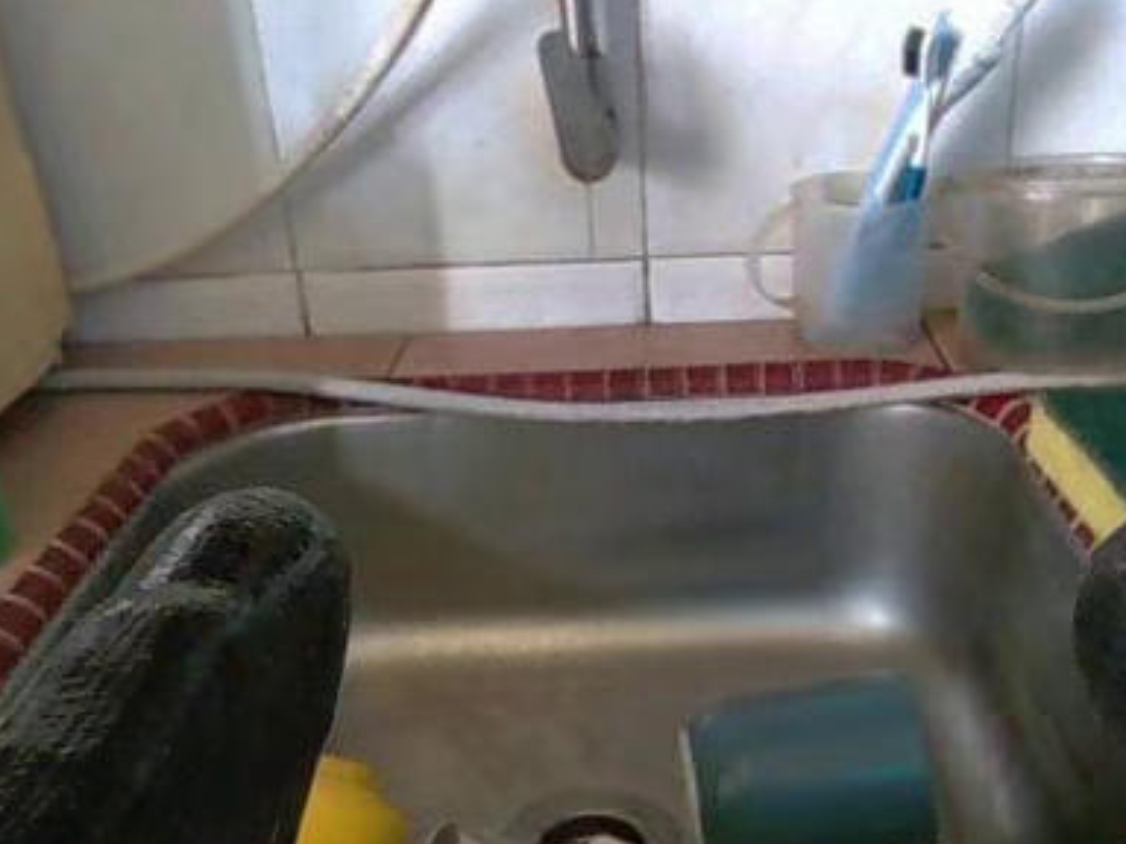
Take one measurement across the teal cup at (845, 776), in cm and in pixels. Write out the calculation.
True span ≈ 9.4 cm
Endpoints: (691, 799), (929, 765)
Span in pixels = sqrt((929 - 691)^2 + (799 - 765)^2) = 240 px
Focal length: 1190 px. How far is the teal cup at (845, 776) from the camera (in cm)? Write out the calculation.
Distance from the camera = focal length * true span / span in pixels = 1190 * 9.4 / 240 = 46.6 cm
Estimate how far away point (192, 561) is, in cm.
8.6
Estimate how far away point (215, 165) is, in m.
0.607
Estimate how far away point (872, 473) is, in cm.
57.9
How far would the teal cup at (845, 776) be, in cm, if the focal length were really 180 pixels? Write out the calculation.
Distance from the camera = focal length * true span / span in pixels = 180 * 9.4 / 240 = 7.0 cm
